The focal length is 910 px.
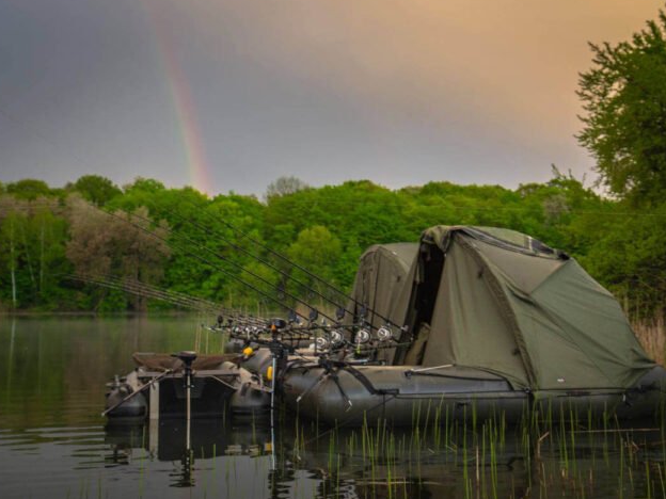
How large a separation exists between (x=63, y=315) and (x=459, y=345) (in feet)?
191

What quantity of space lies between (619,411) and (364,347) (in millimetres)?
3990

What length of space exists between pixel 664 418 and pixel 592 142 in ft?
47.6

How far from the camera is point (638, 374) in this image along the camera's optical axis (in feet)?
41.5

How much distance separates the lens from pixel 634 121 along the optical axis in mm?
23334

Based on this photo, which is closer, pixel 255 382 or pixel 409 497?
pixel 409 497

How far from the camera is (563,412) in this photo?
12.1 m

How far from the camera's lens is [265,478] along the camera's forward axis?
9.30m

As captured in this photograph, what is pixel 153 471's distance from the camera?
31.5 ft

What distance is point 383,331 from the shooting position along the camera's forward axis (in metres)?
13.8

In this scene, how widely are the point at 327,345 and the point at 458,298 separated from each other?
2127mm

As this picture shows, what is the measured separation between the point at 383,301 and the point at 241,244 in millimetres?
44320

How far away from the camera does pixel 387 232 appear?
71.6 m

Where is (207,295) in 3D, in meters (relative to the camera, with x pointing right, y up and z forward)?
(-9.18, -3.40, 66.60)

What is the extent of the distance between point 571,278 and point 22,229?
65519 mm

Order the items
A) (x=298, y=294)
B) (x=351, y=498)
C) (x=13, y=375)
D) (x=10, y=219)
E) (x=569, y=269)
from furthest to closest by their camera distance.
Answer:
(x=10, y=219) > (x=298, y=294) > (x=13, y=375) > (x=569, y=269) > (x=351, y=498)

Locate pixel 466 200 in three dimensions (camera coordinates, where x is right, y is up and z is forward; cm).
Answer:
(1139, 413, 7748)

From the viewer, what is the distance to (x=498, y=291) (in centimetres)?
1270

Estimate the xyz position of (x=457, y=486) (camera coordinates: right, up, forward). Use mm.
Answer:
(1194, -2281, 8775)

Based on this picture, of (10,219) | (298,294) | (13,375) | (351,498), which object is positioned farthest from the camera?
(10,219)

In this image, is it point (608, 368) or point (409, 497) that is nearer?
point (409, 497)

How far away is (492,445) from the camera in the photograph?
10334mm

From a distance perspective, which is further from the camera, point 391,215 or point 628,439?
point 391,215
